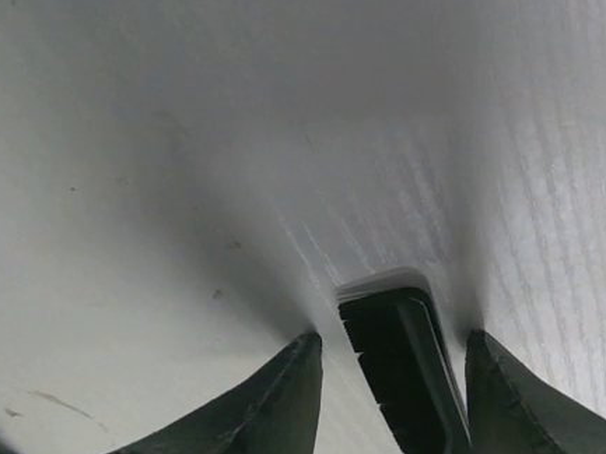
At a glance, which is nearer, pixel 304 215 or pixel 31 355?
pixel 304 215

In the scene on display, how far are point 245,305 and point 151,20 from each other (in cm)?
6.8

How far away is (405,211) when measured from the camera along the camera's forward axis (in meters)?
0.12

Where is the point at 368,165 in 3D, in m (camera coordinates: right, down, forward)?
(0.012, -0.011, 0.111)

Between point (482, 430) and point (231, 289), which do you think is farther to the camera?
point (231, 289)

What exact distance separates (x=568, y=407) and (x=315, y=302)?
6.5 centimetres

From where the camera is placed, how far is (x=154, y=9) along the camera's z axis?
0.09 meters

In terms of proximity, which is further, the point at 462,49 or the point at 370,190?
the point at 370,190

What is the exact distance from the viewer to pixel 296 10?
92mm

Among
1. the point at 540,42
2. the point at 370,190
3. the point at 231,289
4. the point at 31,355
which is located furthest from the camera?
the point at 31,355

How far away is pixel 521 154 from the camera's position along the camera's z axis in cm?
10.6

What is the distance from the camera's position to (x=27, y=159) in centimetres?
11.5

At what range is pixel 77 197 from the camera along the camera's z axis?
0.12 meters

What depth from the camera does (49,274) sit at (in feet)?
0.45

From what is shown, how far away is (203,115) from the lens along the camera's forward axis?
106mm

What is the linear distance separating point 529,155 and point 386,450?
0.12 metres

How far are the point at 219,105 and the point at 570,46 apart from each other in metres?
0.06

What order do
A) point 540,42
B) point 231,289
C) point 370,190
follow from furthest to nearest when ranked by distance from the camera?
1. point 231,289
2. point 370,190
3. point 540,42

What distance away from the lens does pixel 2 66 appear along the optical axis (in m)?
0.10

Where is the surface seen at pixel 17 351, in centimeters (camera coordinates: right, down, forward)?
(-7.0, 3.1, 15.8)

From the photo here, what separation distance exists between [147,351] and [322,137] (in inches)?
3.13

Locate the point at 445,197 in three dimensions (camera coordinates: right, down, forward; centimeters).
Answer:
(2.7, -0.6, 11.5)
